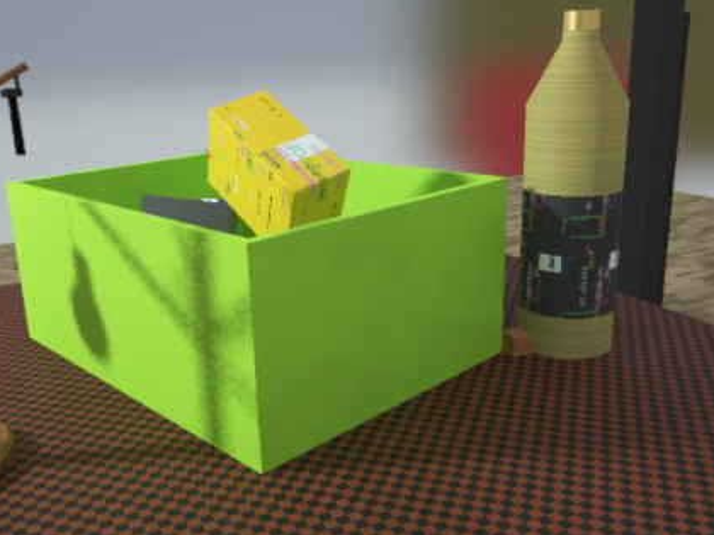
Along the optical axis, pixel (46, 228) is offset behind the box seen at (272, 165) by ten centimetres.
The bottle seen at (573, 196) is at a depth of sixty-eight centimetres.
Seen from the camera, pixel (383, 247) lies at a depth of fifty-eight centimetres.
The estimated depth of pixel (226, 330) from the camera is fifty-two centimetres.
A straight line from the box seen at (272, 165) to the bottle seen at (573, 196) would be twenty-seven centimetres long.
